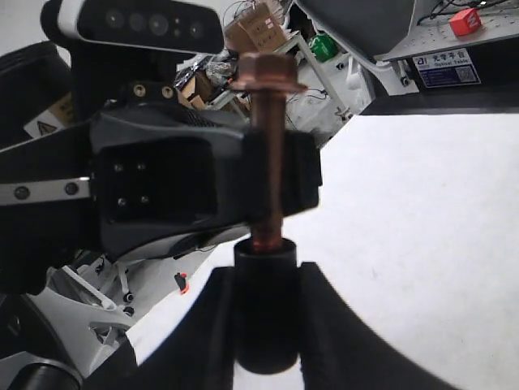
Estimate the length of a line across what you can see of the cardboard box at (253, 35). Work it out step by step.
True size: about 30.1 cm
Edges: (233, 50), (275, 21)
Size in pixels = sqrt((275 - 233)^2 + (50 - 21)^2) = 51 px
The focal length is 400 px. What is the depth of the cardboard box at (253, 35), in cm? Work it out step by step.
Distance from the camera = focal length * true size / size in pixels = 400 * 30.1 / 51 = 236.1 cm
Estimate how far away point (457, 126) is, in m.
0.58
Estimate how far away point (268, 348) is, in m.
0.10
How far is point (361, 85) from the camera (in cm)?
150.8
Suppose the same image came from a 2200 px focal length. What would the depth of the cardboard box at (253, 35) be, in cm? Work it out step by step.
Distance from the camera = focal length * true size / size in pixels = 2200 * 30.1 / 51 = 1298.4 cm
